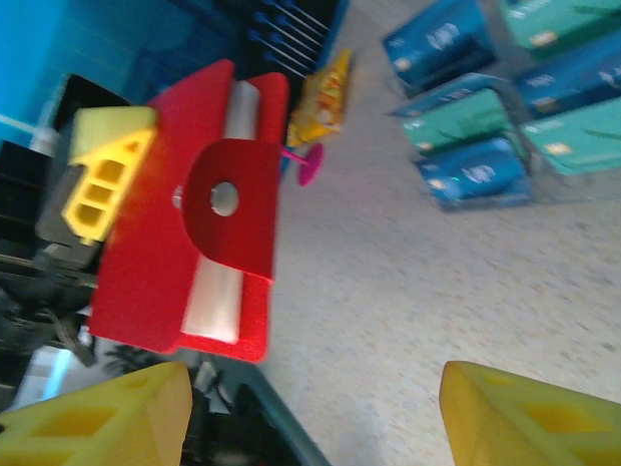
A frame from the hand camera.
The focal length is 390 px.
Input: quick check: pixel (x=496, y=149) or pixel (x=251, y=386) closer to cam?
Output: pixel (x=496, y=149)
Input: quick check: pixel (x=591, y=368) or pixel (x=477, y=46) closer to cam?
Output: pixel (x=591, y=368)
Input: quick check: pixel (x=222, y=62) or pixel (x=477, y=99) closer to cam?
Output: pixel (x=222, y=62)
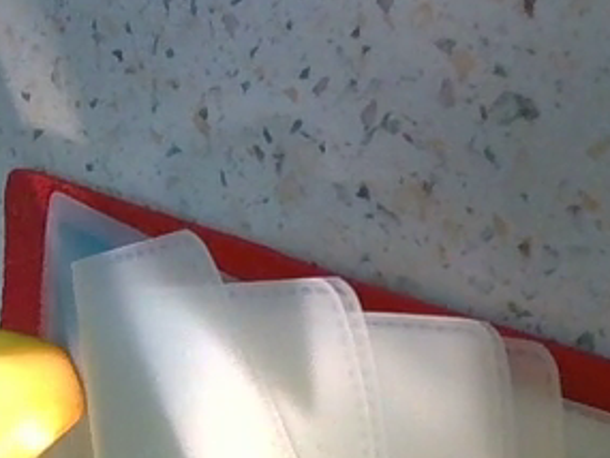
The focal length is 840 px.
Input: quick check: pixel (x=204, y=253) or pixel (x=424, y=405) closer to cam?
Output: pixel (x=424, y=405)
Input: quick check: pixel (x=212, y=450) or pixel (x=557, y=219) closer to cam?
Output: pixel (x=557, y=219)
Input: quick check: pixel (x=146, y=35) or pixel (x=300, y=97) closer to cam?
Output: pixel (x=300, y=97)
